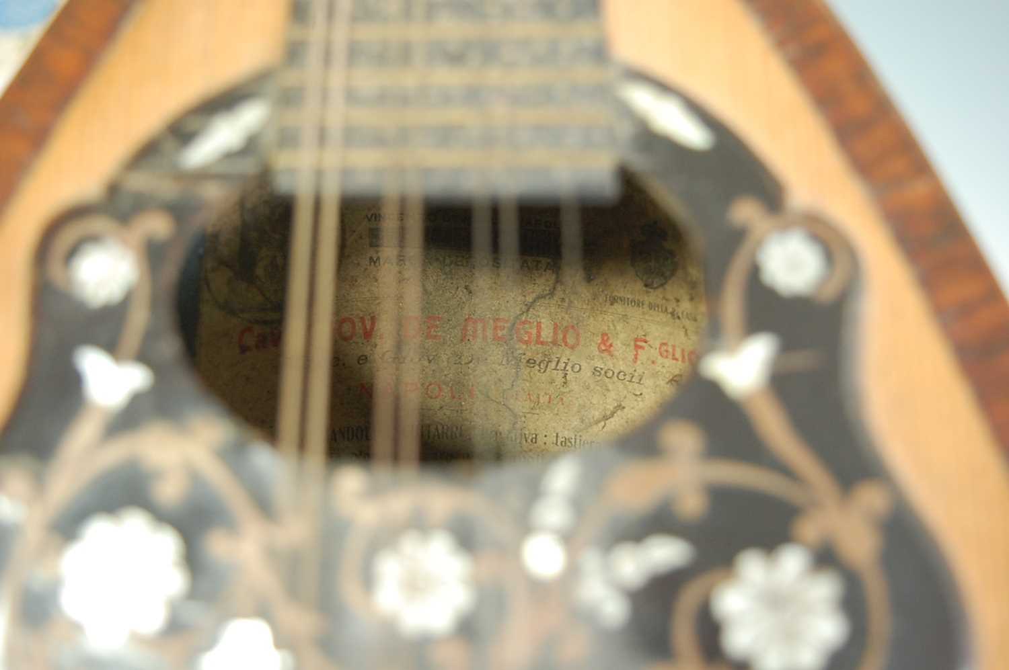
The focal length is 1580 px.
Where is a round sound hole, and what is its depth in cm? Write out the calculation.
Position in the image: (466, 320)
Opposite edges: (183, 316), (700, 328)
Size in the image = √((700 - 183)² + (328 - 316)²) = 517 px
Real size ≈ 6.8 cm
Distance from the camera = focal length × real size / size in the image = 1580 × 6.8 / 517 = 20.8 cm
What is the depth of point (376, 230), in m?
0.211
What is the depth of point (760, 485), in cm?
14.4
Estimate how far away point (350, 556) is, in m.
0.143
